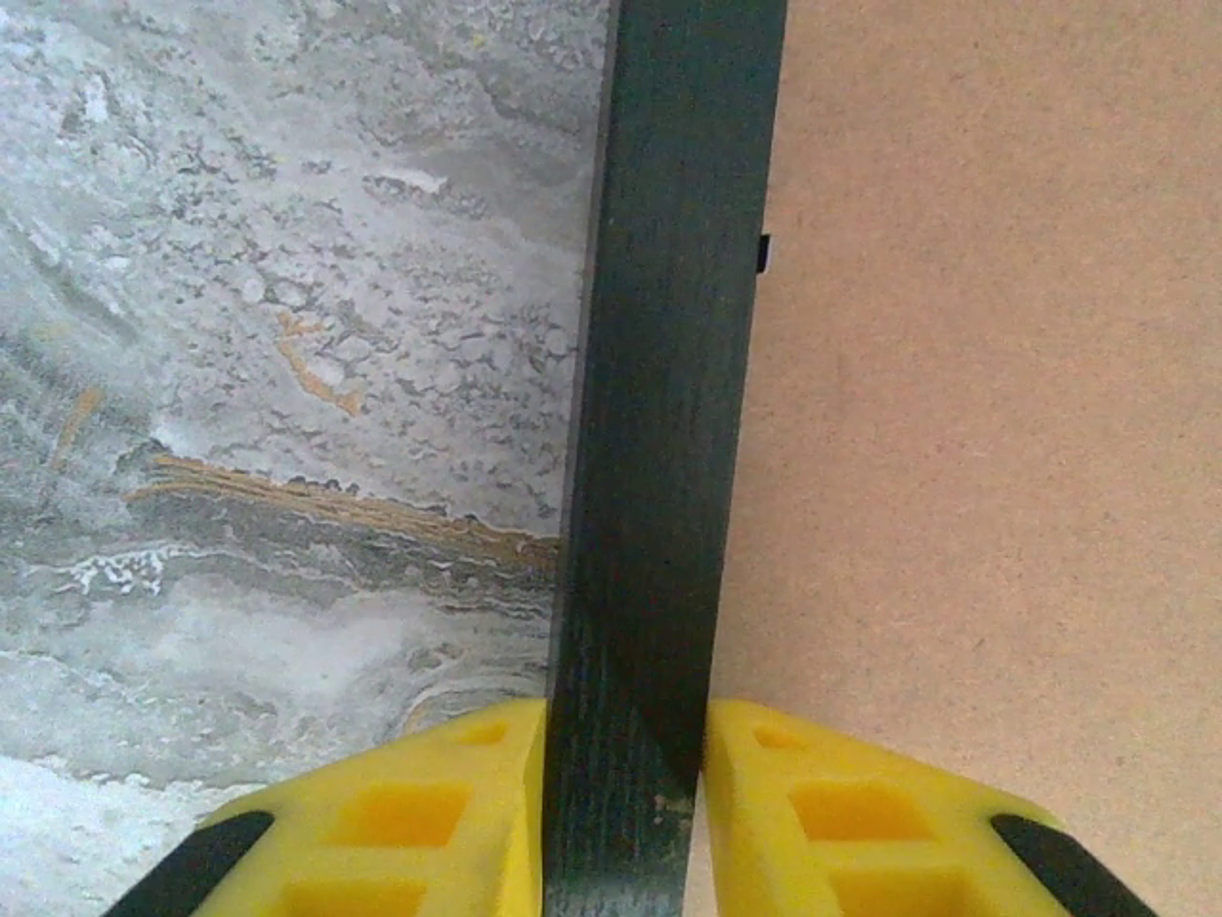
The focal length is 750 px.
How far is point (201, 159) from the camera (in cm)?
9.9
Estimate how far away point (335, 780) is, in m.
0.069
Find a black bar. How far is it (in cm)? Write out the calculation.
Position in the image: (694, 67)
Edges: (571, 448), (732, 465)
Span in the image = sqrt((732 - 571)^2 + (465 - 448)^2) = 162 px
Actual span: about 1.8 cm
Distance from the camera = focal length * actual span / span in the image = 750 * 1.8 / 162 = 8.3 cm
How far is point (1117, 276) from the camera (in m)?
0.109
